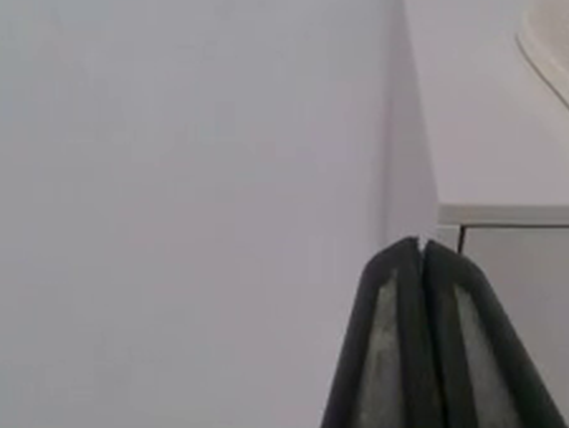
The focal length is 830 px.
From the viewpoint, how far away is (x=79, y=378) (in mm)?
675

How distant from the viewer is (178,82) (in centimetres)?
53.4

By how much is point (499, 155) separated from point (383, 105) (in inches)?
9.34

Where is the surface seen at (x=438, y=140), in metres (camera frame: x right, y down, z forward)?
(0.058, -0.027, 0.309)

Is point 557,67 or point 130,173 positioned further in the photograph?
point 130,173

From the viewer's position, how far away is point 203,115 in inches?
21.47

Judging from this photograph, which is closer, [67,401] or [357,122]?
[357,122]

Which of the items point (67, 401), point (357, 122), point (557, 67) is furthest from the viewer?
point (67, 401)

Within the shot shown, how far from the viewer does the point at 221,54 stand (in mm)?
524

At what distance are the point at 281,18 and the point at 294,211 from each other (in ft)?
0.439

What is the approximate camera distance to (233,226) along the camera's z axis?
1.928 ft

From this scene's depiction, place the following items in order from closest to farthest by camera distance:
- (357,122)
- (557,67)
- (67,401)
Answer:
(557,67)
(357,122)
(67,401)

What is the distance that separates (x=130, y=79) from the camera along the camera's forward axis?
533mm

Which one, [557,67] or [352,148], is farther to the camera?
[352,148]

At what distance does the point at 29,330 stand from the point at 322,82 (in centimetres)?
30.5

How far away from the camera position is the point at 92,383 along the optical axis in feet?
2.220

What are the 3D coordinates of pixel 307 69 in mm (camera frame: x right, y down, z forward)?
(15, -89, 526)

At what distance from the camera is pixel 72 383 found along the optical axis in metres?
0.677

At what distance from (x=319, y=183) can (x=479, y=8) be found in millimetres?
179

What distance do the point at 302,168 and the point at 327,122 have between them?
0.037 meters

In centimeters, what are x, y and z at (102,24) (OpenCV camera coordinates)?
(-10.7, -11.2, 51.5)

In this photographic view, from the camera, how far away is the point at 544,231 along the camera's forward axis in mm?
281

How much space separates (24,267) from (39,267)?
0.43 inches
